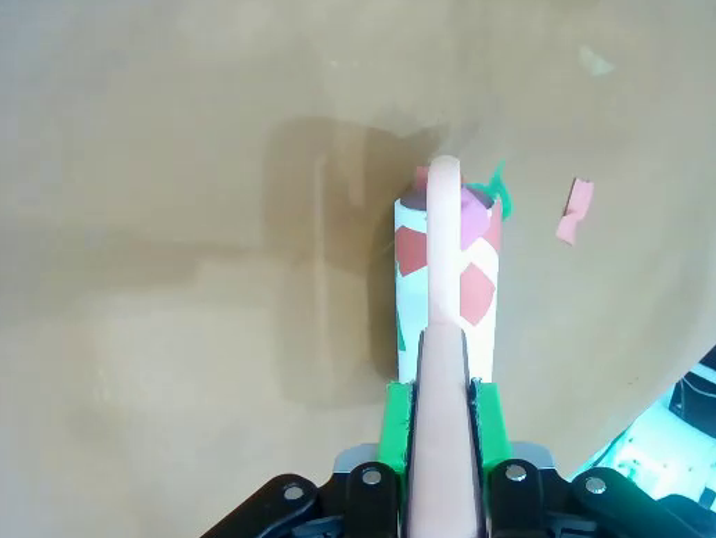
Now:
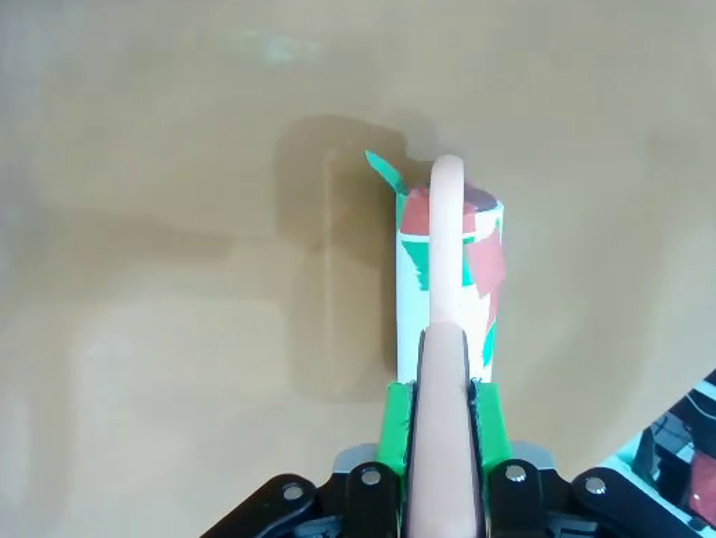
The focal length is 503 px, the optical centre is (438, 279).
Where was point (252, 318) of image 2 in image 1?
[570, 225]
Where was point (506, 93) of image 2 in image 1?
[671, 104]
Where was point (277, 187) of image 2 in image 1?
[592, 145]
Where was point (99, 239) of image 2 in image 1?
[520, 159]
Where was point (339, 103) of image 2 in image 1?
[617, 101]
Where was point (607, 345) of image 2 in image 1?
[691, 281]
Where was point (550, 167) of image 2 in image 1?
[683, 151]
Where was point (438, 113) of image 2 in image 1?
[648, 112]
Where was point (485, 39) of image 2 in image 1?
[666, 71]
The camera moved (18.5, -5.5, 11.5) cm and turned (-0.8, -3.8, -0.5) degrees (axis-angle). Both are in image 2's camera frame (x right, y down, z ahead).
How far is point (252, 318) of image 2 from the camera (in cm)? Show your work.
Same point in image 1: (570, 225)
Lens distortion: too large to triangulate
Depth by eye ≈ 20.0 cm
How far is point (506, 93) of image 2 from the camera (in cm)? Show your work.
Same point in image 1: (671, 104)
Lens distortion: too large to triangulate
Depth by eye ≈ 24.1 cm
